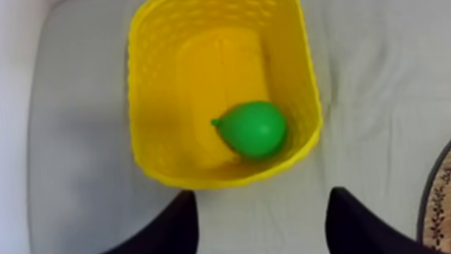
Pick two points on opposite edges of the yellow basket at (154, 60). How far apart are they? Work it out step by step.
True size ~ 19.1 cm
Edges: (129, 89), (314, 73)
Size in pixels = sqrt((314 - 129)**2 + (89 - 73)**2) = 186 px
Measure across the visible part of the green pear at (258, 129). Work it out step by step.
True size ~ 7.3 cm
Edges: (229, 146), (283, 115)
Size in pixels = sqrt((283 - 229)**2 + (146 - 115)**2) = 62 px
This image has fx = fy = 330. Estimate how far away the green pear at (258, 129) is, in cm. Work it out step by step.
Distance from the camera = focal length * true size / size in pixels = 330 * 7.3 / 62 = 38.9 cm
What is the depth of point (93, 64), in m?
0.449
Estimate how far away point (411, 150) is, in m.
0.425
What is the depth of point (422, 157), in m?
0.423
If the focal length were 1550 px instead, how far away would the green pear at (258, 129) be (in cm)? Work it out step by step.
Distance from the camera = focal length * true size / size in pixels = 1550 * 7.3 / 62 = 182.5 cm
